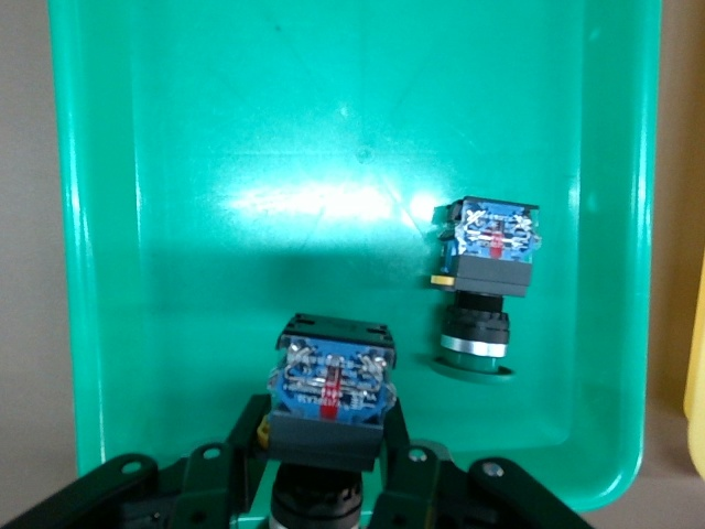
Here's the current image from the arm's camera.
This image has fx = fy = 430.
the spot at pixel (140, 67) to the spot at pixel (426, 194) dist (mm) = 145
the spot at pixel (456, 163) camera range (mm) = 206
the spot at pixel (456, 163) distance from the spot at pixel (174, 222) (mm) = 137
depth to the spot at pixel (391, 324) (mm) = 209
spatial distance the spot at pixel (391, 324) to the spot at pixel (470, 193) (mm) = 75
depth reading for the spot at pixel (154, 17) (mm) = 192
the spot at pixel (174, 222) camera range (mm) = 199
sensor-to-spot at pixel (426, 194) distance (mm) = 206
